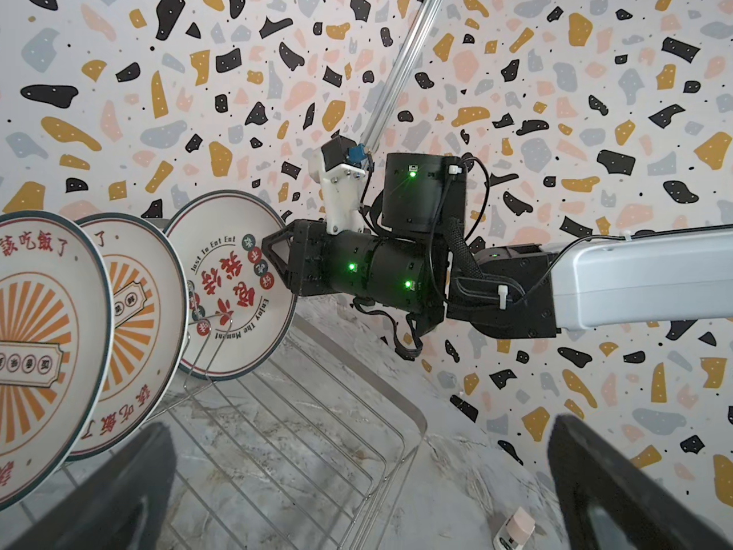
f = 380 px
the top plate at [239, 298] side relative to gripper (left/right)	left
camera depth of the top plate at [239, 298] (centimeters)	44
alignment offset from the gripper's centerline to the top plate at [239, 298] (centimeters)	left: 14, down: 18
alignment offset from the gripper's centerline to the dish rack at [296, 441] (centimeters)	left: 7, down: 31
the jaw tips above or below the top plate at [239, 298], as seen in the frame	below
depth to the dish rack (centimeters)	44
